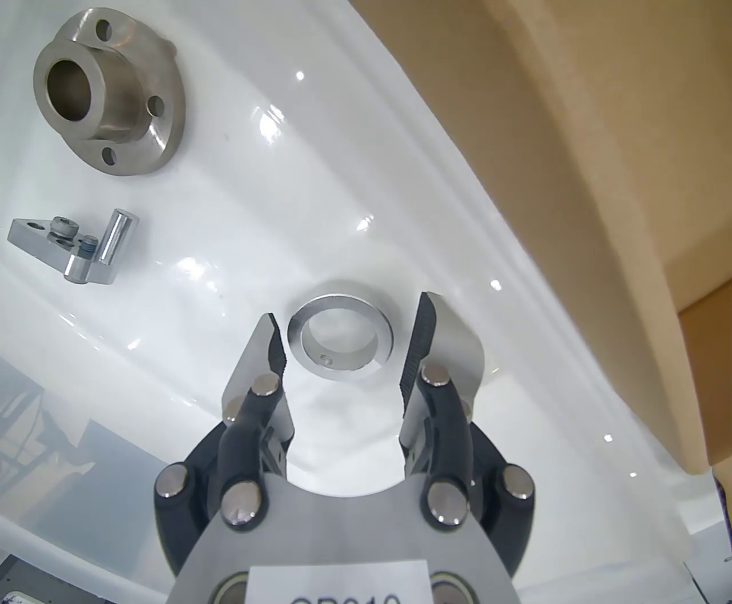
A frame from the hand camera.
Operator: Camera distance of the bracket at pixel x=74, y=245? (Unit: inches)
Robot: 4.8 in.
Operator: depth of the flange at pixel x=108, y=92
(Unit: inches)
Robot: 3.3 in.
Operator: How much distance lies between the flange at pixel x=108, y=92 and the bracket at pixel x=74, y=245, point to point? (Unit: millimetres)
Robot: 77 mm.
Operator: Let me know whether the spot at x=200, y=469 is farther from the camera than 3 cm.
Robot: Yes.
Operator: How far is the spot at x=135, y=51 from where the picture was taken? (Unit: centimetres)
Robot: 8.7 cm.
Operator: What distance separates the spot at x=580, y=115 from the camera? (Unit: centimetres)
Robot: 9.5 cm.
